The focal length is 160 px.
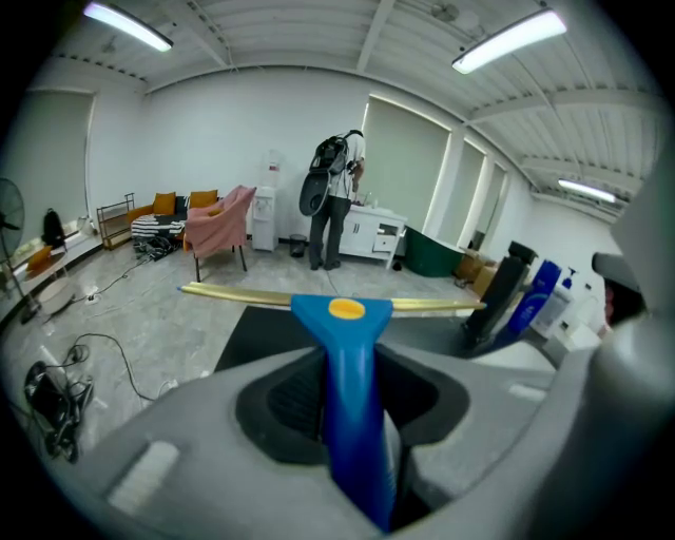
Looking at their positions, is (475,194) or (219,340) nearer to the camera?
(219,340)

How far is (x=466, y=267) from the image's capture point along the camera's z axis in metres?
2.459

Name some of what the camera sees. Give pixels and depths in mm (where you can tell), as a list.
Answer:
- person [335, 200]: 1558 mm
- long yellow blade [232, 295]

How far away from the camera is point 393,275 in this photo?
2.232m

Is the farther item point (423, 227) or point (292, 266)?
point (423, 227)

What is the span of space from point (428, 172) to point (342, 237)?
2013mm

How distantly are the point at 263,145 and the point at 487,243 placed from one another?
16.588ft

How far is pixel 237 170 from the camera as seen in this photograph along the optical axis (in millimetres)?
1865

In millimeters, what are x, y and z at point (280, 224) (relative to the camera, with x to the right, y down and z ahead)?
(-987, -684, 2281)

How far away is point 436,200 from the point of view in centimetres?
255.9

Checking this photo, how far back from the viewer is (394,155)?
218.6cm

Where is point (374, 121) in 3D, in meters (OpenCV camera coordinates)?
(0.460, -2.254, 1.899)

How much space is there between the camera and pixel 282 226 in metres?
2.361

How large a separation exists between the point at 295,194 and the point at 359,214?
1.024 m

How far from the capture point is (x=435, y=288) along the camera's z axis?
2.138 m

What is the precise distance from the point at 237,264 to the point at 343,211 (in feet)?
4.497

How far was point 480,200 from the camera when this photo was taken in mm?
2571

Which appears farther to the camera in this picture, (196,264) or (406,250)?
(406,250)
